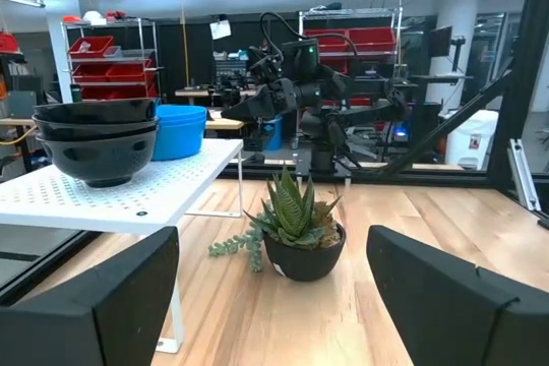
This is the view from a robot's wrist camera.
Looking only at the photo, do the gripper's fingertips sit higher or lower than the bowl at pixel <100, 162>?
lower
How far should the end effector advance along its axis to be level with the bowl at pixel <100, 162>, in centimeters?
19.7
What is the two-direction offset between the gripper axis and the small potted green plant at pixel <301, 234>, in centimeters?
5.2 to the right / 12.6 down
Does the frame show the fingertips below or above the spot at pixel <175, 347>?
above
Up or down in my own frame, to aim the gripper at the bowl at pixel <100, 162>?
down
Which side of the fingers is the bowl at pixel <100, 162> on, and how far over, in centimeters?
14.7 to the left
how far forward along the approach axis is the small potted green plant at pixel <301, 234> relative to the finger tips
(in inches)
9.5
